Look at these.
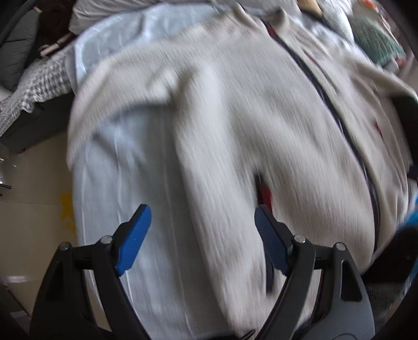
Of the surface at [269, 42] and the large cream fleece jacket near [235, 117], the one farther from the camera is the surface at [269, 42].
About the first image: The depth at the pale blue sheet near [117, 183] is 0.182m.
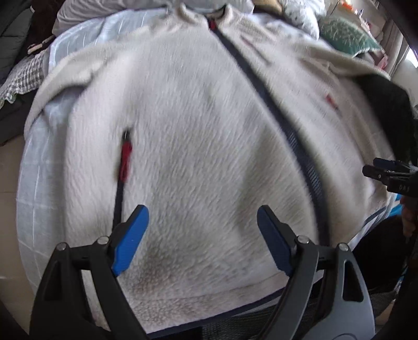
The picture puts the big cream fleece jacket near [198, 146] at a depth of 0.170m.
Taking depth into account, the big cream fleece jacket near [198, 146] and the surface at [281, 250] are 0.128m apart.
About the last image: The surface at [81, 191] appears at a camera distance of 0.137m.
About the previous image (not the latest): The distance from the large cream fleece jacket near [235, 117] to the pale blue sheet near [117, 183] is 0.172m.
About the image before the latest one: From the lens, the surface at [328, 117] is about 0.202m away.
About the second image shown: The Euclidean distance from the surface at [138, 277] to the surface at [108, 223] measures 0.060m.
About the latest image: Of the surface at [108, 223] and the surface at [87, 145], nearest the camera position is the surface at [108, 223].
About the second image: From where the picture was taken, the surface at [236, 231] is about 0.139m away.
